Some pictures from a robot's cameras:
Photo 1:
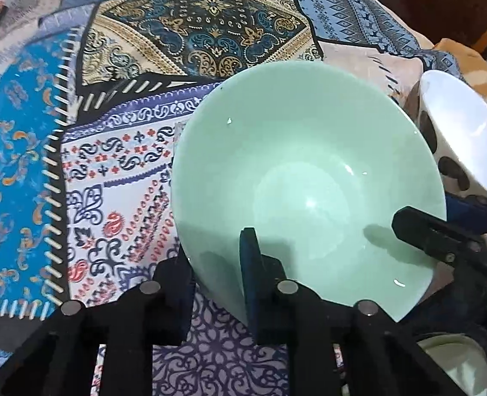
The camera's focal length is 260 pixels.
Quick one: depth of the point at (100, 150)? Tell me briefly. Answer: The depth is 15.7 cm.
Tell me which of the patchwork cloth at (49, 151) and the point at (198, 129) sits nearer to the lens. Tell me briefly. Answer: the point at (198, 129)
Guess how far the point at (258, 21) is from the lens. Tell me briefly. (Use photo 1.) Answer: 21.2 cm.
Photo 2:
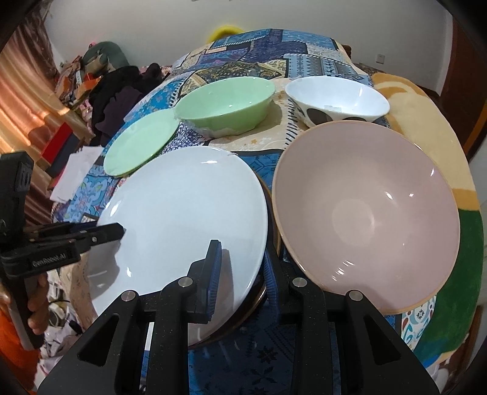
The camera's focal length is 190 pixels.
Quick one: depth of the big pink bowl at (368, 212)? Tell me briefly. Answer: 13.6 cm from the camera.
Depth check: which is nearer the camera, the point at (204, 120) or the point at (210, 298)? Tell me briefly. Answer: It's the point at (210, 298).
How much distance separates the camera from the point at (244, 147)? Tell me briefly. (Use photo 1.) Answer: Roughly 14.0 cm.
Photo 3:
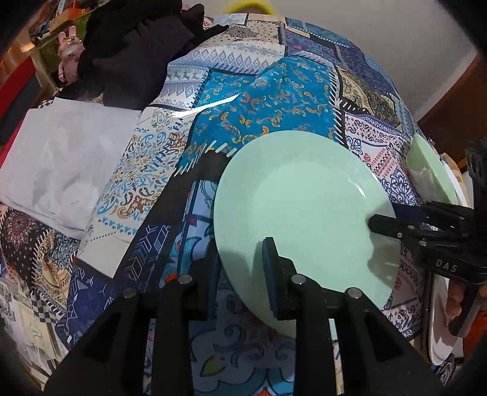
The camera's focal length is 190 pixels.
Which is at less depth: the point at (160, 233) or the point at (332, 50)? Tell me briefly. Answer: I'd say the point at (160, 233).
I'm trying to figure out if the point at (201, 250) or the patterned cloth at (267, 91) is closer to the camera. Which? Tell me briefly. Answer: The point at (201, 250) is nearer the lens.
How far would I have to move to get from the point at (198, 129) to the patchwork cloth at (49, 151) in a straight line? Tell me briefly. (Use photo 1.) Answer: Just about 12.9 cm.
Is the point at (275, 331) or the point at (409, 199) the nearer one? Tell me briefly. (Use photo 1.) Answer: Going with the point at (275, 331).
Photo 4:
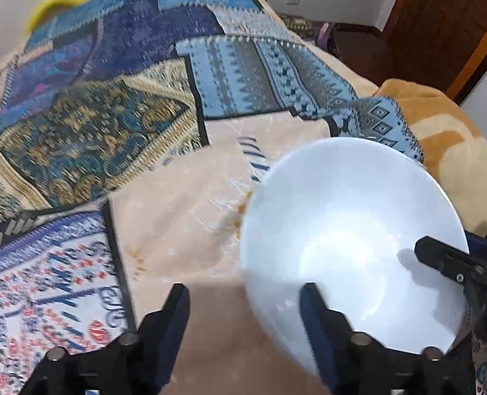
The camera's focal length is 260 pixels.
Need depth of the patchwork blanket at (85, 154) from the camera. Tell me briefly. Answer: 18.9 cm or so.
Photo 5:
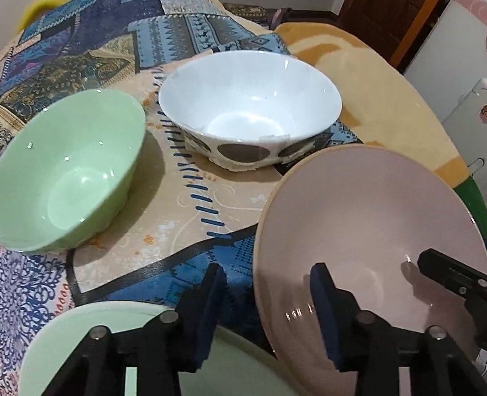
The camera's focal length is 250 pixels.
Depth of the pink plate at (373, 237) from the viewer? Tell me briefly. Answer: Estimated at 15.0 cm.
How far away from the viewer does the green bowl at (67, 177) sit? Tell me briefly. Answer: Somewhere near 17.4 cm.
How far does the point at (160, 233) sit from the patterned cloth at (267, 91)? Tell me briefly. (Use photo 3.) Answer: Roughly 19.9 cm in a straight line.
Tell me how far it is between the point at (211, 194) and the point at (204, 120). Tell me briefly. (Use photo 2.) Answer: About 9.9 cm, straight-line.
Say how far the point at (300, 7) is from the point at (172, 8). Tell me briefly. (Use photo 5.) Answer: They're about 171.4 cm apart.
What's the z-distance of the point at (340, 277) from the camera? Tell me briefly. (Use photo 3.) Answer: It's roughly 11.8 cm from the lens.
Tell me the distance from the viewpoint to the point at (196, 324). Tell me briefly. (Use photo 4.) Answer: I'd estimate 13.4 cm.
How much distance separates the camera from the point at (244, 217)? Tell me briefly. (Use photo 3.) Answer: 12.3 cm, roughly.
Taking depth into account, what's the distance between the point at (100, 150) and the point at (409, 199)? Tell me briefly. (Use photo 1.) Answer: Approximately 20.1 cm.
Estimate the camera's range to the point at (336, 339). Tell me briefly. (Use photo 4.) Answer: The point at (336, 339) sits about 7.3 cm away.
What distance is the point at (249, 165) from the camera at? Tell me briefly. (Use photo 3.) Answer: It's about 13.9 cm away.
